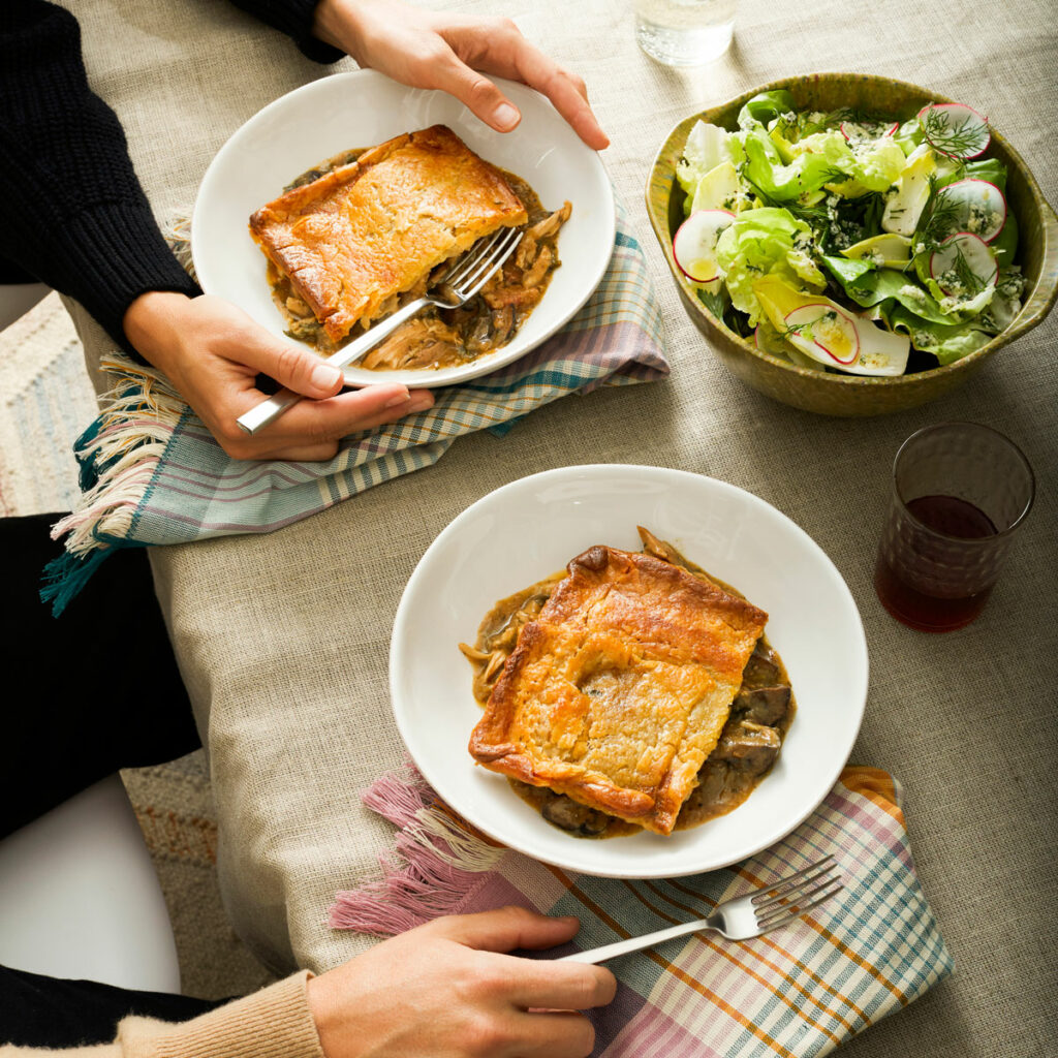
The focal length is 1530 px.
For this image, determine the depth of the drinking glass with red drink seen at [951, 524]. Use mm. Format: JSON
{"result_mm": 768}
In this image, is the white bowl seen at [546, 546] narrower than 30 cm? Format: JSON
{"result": true}
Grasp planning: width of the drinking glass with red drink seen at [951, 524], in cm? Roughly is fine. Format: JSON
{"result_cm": 6}
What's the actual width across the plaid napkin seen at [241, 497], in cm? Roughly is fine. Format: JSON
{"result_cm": 18}
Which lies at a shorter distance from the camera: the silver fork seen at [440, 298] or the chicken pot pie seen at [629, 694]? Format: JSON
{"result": "chicken pot pie"}
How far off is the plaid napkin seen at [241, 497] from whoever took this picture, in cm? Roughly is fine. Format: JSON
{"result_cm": 82}
